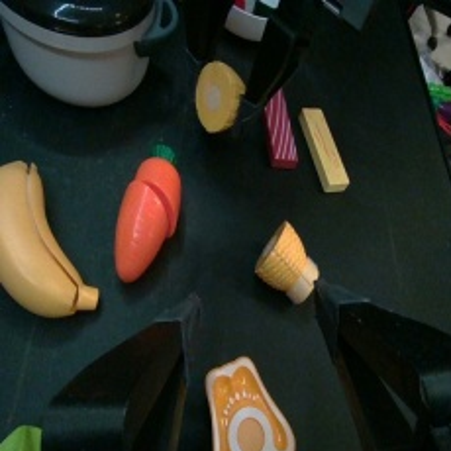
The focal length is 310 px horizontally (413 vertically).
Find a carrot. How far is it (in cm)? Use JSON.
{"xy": [150, 212], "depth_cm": 19.7}
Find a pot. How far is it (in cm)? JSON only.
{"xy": [91, 53], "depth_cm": 20.5}
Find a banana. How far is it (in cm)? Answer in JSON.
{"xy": [36, 271], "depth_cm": 17.1}
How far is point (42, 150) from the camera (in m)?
0.223
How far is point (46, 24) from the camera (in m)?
0.188
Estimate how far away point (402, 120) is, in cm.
37.2
